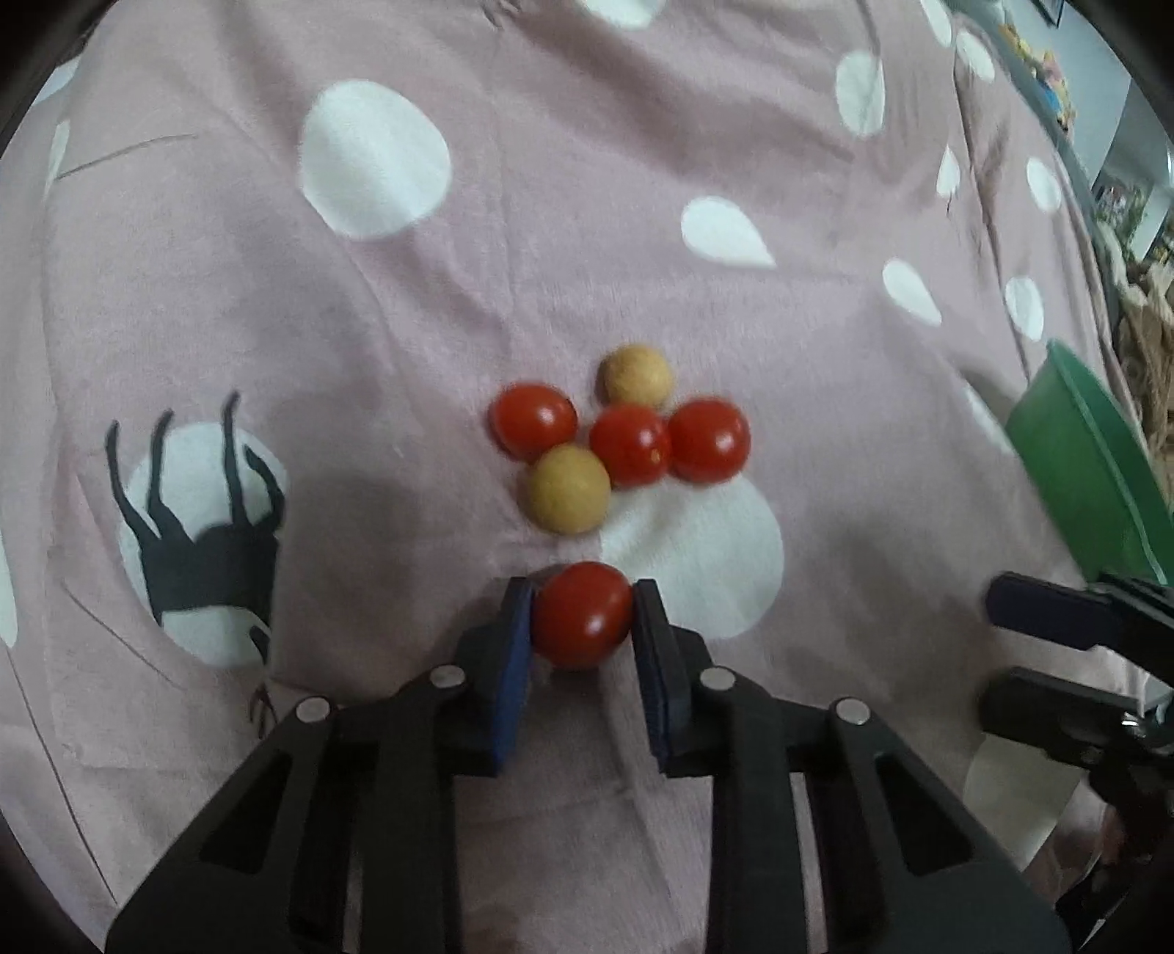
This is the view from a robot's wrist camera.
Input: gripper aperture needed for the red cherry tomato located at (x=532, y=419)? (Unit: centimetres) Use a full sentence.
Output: To fit around the red cherry tomato located at (x=532, y=419), the fingers should spread 2.8cm.
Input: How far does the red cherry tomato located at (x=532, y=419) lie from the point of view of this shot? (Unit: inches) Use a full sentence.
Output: In this image, the depth of the red cherry tomato located at (x=532, y=419) is roughly 5.8in.
